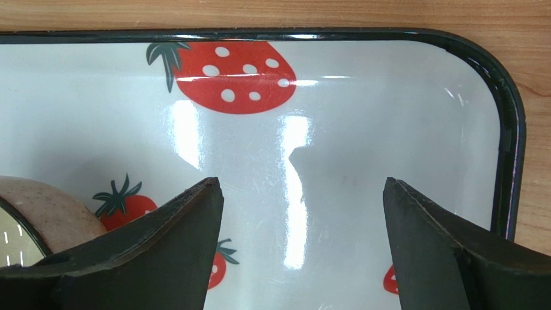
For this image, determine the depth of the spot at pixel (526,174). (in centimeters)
16.1 cm
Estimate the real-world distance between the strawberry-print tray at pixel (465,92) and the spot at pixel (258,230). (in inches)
4.8 in
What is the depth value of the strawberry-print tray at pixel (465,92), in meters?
0.155 m
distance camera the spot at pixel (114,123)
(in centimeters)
22.8 cm
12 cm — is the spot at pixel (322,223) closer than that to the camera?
no
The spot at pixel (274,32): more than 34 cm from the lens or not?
no
